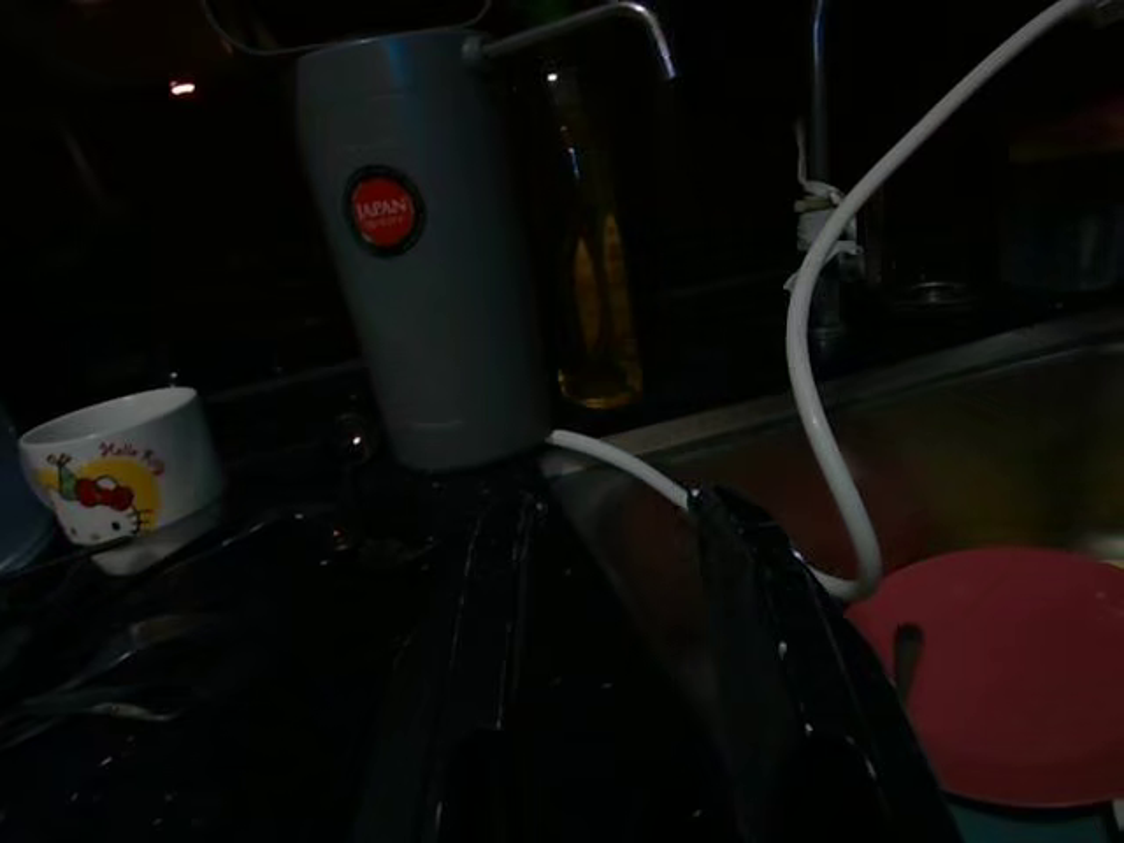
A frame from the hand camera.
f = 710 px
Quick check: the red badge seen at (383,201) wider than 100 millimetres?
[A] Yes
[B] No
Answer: [B] No
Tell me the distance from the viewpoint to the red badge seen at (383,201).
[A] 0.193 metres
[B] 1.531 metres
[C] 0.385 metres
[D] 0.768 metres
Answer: [C] 0.385 metres
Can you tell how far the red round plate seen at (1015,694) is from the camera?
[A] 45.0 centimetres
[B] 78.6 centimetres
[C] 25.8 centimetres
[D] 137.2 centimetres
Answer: [A] 45.0 centimetres
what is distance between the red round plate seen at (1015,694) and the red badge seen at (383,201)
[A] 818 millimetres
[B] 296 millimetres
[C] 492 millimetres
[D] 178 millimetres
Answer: [C] 492 millimetres
